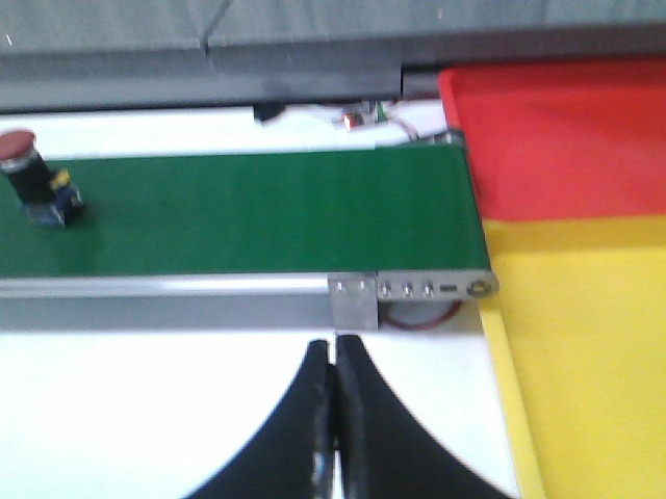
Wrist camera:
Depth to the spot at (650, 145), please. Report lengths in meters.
0.508 m.
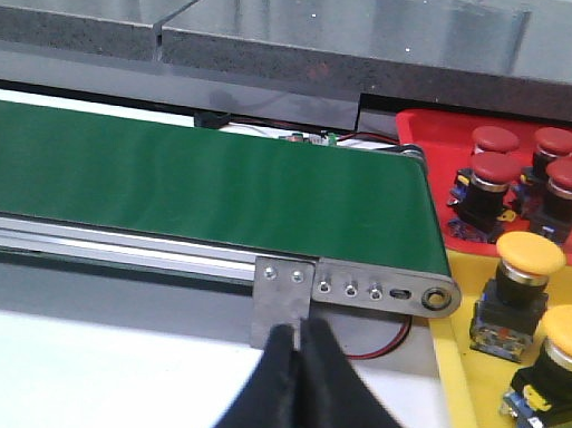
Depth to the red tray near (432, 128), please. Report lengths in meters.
0.594 m.
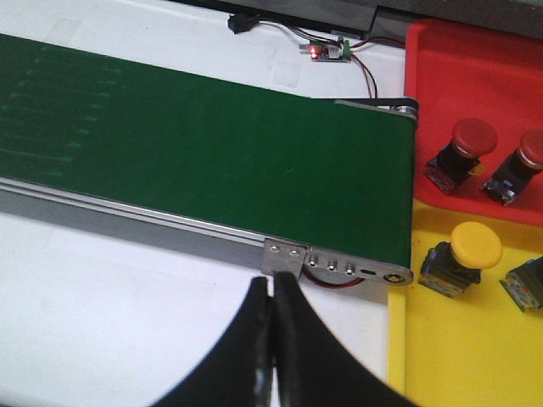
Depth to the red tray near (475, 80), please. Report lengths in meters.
0.506 m.
